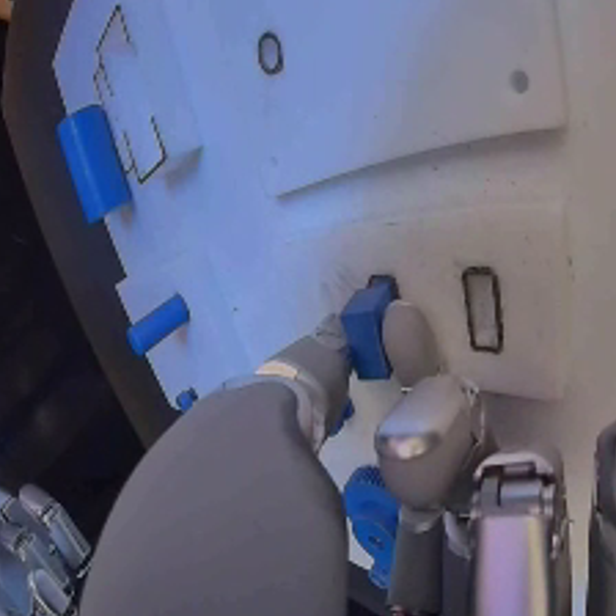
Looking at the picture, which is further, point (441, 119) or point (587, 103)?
point (441, 119)

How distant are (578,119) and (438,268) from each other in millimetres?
54

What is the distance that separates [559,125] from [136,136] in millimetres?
178

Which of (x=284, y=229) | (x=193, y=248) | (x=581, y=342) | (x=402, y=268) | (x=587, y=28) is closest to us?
(x=587, y=28)

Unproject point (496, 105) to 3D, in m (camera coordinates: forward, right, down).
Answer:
(0.085, 0.046, -0.044)

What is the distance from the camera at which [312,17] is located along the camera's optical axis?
111 mm

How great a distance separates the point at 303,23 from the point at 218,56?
1.85 inches

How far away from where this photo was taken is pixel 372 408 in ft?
0.534

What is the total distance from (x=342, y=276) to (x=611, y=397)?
99 millimetres

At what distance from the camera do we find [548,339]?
94mm

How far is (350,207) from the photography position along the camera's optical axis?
0.132 metres

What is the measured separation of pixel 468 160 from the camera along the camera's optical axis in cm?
10.0

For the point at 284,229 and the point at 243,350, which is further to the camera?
the point at 243,350

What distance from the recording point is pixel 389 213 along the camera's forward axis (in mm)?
121

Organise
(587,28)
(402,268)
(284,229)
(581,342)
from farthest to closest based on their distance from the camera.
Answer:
(284,229) → (402,268) → (581,342) → (587,28)

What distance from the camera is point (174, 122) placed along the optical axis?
16.3cm

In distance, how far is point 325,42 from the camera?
0.111m

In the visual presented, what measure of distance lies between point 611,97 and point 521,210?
0.035 metres

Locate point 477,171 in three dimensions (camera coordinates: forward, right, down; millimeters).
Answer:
(99, 47, -33)

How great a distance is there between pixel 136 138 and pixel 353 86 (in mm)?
118

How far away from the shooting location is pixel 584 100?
0.074m

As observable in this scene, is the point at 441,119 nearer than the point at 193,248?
Yes

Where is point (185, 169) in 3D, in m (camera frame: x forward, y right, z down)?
(0.188, -0.063, -0.058)
